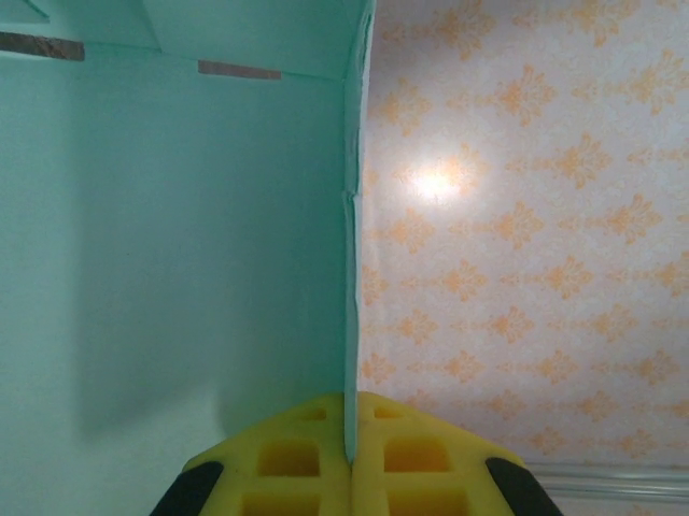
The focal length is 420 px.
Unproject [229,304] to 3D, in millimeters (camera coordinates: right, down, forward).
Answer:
(-30, 13, 106)

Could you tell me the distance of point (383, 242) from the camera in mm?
518

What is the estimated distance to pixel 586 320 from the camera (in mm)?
529

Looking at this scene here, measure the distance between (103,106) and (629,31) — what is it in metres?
0.460

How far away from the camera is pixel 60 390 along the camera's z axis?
0.316 ft

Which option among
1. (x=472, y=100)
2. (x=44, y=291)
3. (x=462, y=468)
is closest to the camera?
(x=462, y=468)

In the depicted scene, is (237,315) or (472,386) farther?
(472,386)

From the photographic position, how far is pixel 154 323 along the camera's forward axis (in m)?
0.103

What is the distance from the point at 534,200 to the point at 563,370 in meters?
0.254

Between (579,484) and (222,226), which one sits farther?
(579,484)

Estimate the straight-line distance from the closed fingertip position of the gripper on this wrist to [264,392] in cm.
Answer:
2.3

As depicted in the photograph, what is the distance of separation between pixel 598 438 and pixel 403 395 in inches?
11.49

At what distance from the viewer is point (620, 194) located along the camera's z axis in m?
0.453

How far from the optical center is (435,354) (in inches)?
23.08

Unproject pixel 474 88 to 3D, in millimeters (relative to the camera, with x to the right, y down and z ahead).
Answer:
(128, -169, 426)

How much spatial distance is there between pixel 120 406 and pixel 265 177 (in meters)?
0.066

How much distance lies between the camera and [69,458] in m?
0.096

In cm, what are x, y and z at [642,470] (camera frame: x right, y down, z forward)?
(43.7, 32.2, 62.2)

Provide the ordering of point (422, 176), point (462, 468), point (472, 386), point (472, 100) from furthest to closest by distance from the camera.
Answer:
point (472, 386) > point (422, 176) > point (472, 100) > point (462, 468)

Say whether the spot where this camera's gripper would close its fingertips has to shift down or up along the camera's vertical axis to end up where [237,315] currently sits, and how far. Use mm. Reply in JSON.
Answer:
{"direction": "up", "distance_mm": 20}

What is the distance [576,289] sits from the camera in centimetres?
51.2

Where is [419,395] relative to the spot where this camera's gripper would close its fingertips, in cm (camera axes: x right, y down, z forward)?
(10.4, 17.4, 53.1)

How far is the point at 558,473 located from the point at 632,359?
226 millimetres

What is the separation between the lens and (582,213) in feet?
1.536

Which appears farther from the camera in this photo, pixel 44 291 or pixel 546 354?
pixel 546 354

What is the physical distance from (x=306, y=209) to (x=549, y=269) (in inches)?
18.54

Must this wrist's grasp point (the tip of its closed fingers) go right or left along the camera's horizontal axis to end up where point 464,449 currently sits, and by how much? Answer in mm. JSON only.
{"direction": "right", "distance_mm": 18}
